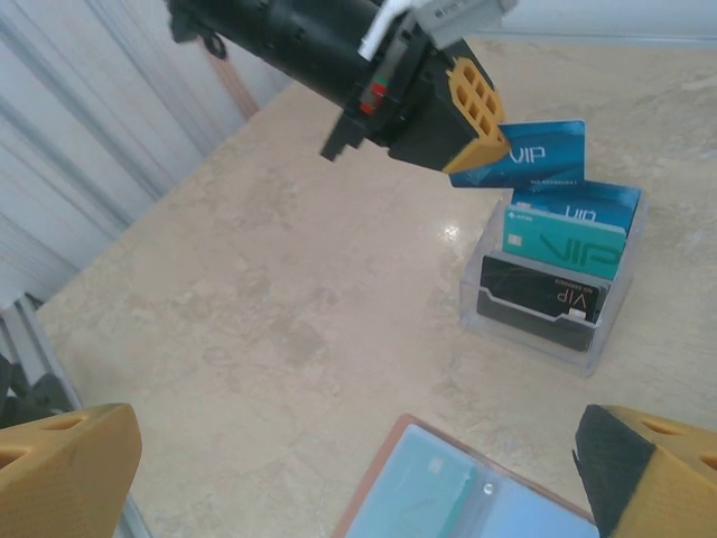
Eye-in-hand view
To be level with the card holder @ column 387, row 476, the gripper must still advance 14.7 cm.
Projected onto the approach axis, the distance from the fingertips to the blue credit card @ column 538, row 151 comes to 20.0 cm.
To land the fingertips on the teal card @ column 431, row 488, translate the gripper 5.0 cm right, 19.8 cm down and 13.2 cm forward.
Seen from the wrist camera, the card holder is offset from the fingertips by 2.0 cm right.
The sideways and vertical offset from the gripper's axis to the blue credit card @ column 538, row 151 is 10.7 cm right and 1.5 cm up.
